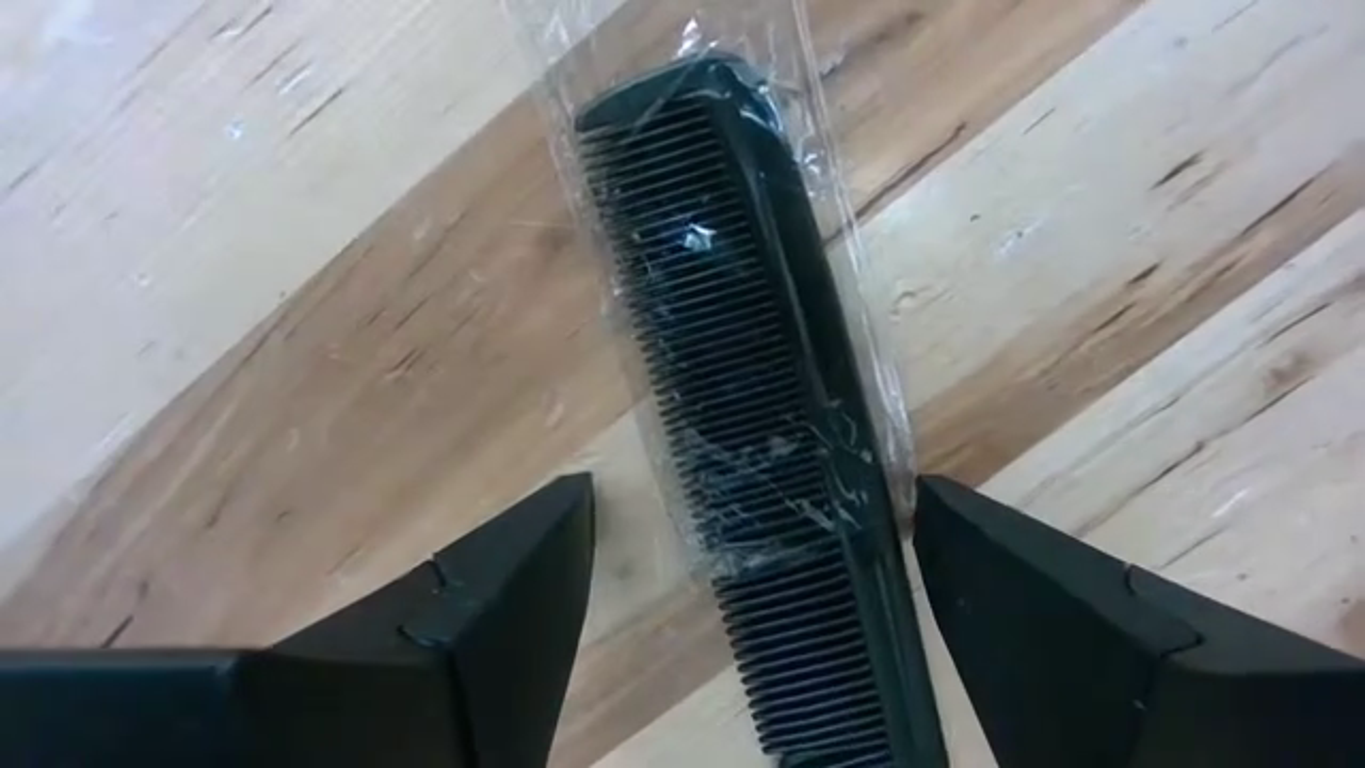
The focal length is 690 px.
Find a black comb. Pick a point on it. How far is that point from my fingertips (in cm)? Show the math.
Where the fingertips would meet: at (751, 510), depth ≈ 11.0 cm
Black comb: at (689, 167), depth ≈ 9.5 cm
Ahead = object depth - fingertip depth = 9.5 - 11.0 = -1.5 cm
Right of the fingertips ≈ -1.0 cm
Down from the fingertips ≈ -5.0 cm
Total distance = √(ahead² + right² + down²) = √((-1.5)² + (-1.0)² + (-5.0)²) = 5.3 cm
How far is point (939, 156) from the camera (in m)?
0.097
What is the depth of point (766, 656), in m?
0.104
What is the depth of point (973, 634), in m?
0.085
